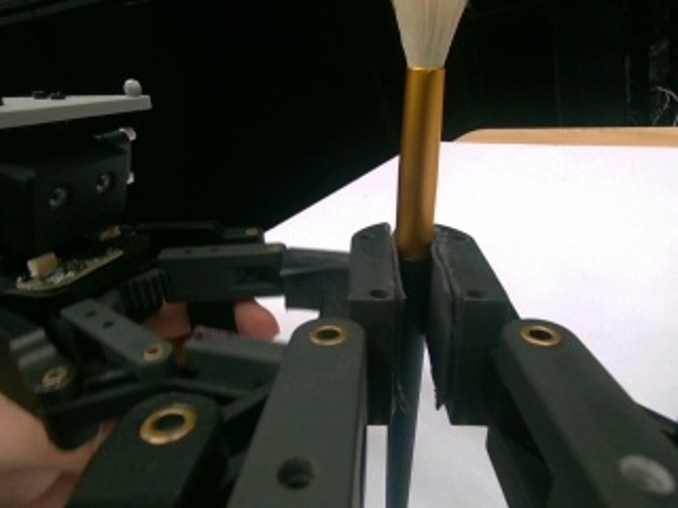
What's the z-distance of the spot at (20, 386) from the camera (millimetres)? That's 128 millimetres.
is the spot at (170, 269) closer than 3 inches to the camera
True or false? false
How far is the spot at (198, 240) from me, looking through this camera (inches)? Roughly 7.7 inches.
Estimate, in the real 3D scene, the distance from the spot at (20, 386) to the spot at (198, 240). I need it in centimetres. Somewhere around 8.3 centimetres.
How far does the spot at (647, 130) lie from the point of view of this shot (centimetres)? It's 46.2 centimetres away.
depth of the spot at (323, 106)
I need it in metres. Approximately 1.289 metres.
